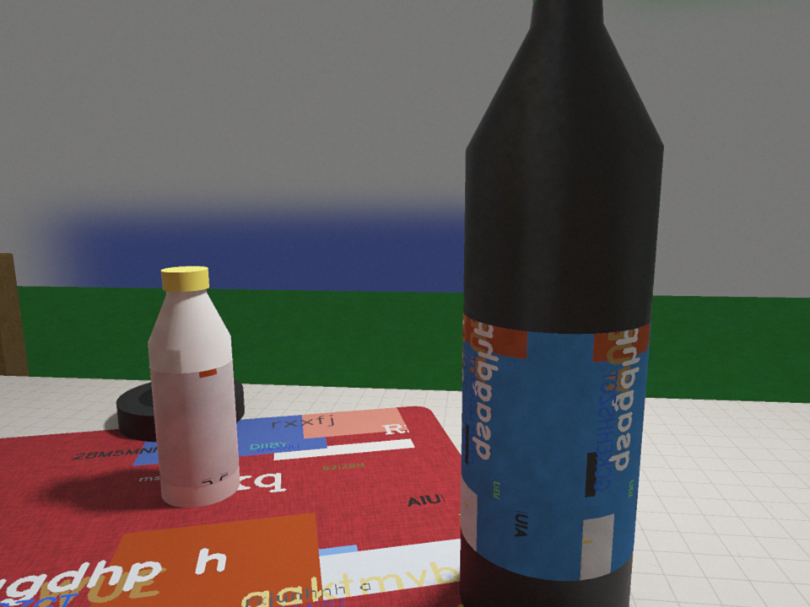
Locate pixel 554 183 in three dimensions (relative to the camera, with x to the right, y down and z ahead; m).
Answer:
(0.060, -0.048, 0.235)

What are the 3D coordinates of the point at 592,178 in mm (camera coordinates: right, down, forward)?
(74, -50, 233)

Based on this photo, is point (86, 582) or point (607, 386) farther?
point (86, 582)

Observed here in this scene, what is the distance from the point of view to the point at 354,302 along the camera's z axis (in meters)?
4.411

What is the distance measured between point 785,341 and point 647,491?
3375 mm

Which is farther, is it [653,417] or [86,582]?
[653,417]

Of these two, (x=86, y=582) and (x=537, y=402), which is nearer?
(x=537, y=402)

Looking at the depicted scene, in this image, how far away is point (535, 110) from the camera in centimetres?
24.0

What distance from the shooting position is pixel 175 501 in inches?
16.03

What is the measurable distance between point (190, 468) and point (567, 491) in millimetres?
261

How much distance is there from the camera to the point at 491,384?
0.872ft

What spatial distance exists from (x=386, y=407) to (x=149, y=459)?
22.0 centimetres

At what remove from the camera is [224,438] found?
411mm

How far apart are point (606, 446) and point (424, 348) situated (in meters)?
2.868

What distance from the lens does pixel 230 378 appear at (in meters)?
0.415

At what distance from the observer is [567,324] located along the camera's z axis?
0.245 metres

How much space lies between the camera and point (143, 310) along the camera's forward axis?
13.596ft

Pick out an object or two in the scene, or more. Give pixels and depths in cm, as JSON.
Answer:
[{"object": "bottle", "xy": [193, 394], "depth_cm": 39.2}]
